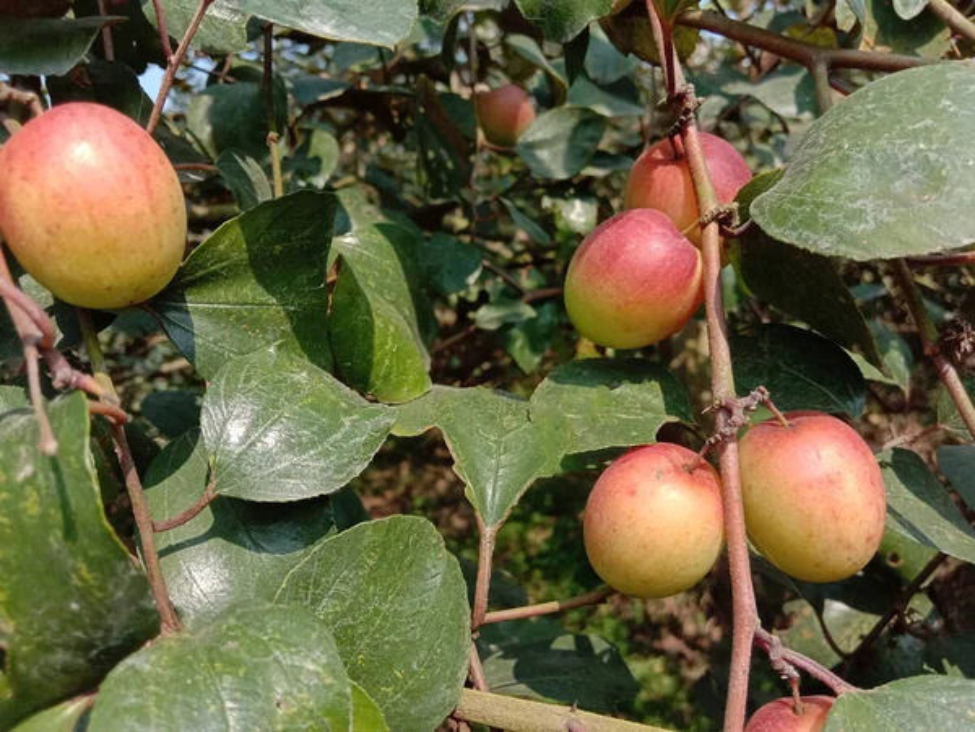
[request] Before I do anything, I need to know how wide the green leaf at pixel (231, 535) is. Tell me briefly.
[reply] 41 millimeters, roughly.
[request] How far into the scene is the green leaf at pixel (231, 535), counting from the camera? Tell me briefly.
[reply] That's 303 millimeters.
